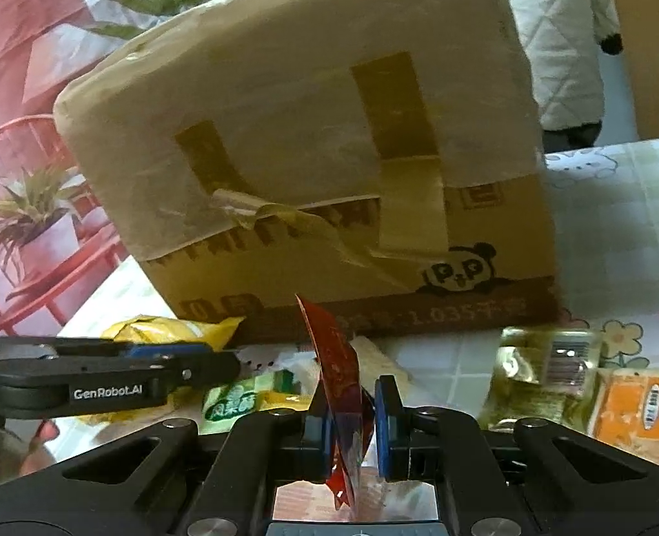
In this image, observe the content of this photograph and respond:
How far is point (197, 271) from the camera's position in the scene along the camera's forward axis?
36.4cm

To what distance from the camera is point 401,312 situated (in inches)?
12.83

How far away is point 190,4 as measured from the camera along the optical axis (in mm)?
1082

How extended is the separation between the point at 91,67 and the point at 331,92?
1.021 m

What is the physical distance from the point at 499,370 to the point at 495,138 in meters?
0.134

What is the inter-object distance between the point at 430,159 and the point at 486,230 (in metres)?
0.055

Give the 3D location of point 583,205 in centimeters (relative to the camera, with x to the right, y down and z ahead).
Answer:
(21.9, -5.6, 37.5)

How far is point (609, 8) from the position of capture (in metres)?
0.645

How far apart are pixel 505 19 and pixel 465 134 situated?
63 millimetres

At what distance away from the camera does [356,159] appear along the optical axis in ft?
0.850

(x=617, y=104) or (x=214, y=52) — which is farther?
(x=617, y=104)

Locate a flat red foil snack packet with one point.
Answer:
[339,394]

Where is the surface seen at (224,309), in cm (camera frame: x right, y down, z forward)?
(-8.5, 3.3, 38.4)

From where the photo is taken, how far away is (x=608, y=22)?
2.182 feet

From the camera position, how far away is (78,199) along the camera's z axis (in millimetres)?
1048

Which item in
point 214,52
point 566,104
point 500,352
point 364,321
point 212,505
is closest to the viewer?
point 212,505

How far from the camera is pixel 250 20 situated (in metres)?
0.222

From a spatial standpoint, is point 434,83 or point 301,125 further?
point 301,125
